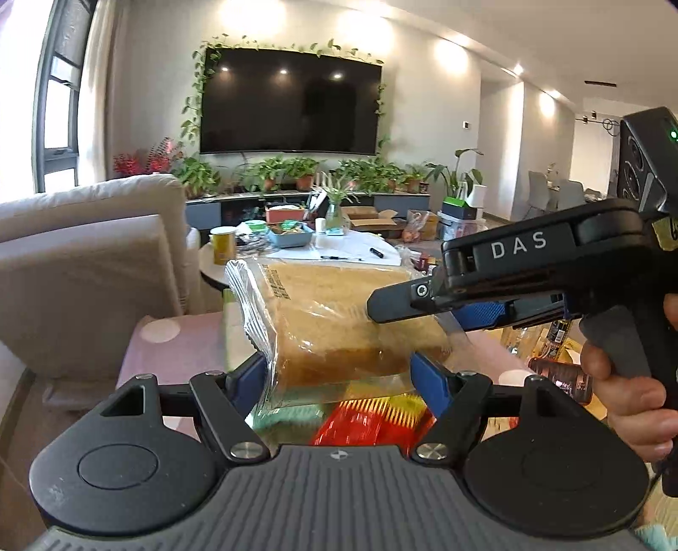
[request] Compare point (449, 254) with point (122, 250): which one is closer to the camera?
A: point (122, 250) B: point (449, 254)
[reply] B
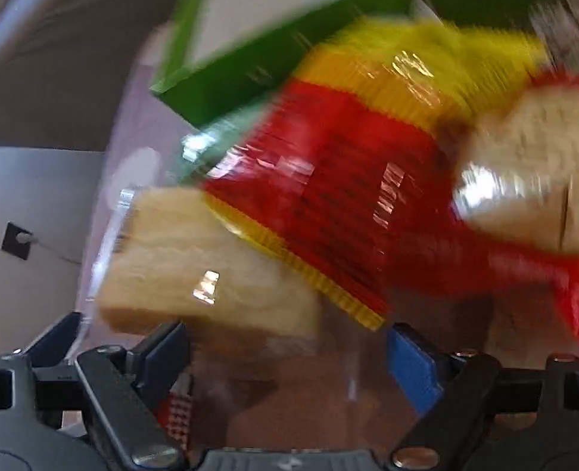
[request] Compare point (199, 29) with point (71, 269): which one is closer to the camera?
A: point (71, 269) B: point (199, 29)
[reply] B
